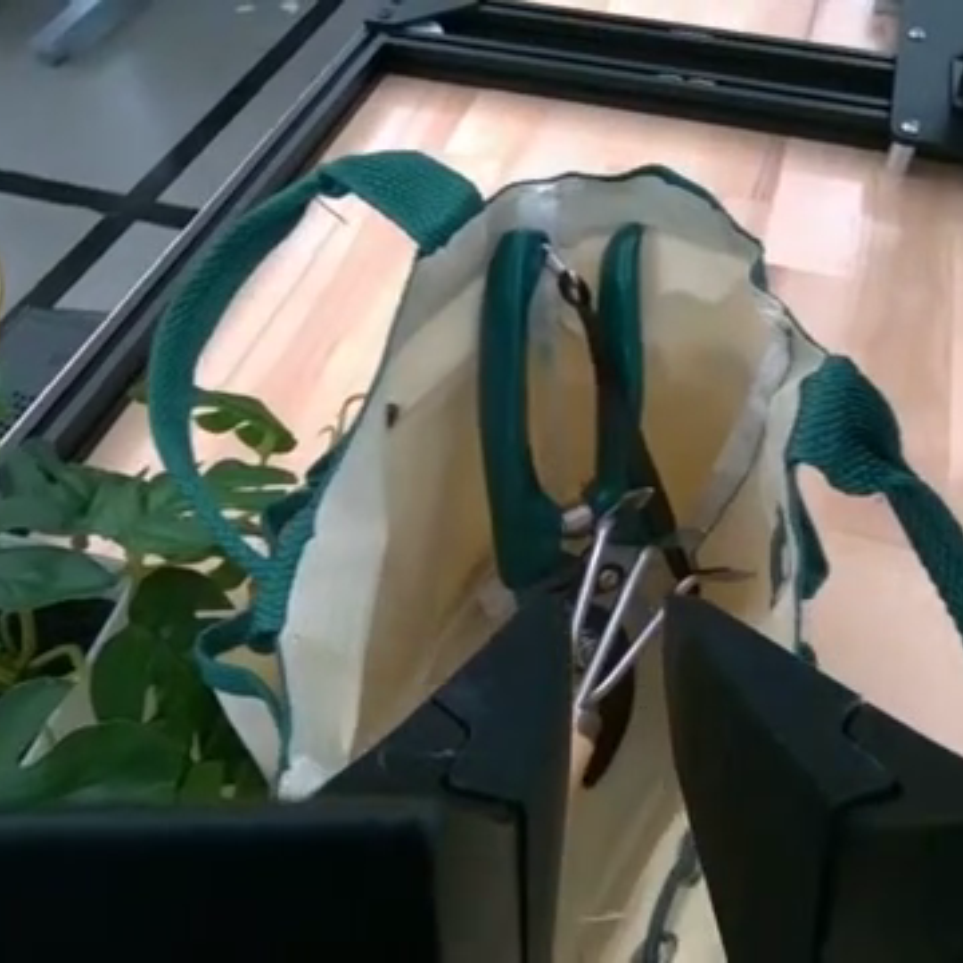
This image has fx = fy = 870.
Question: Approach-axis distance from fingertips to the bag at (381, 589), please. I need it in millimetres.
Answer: Approx. 54 mm.

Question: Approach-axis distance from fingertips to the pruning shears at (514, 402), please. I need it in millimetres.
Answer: Approx. 110 mm.

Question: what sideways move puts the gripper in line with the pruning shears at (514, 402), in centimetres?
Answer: 1.7 cm to the left, more or less.

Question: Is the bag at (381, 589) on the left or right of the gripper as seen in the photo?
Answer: I'd say left.

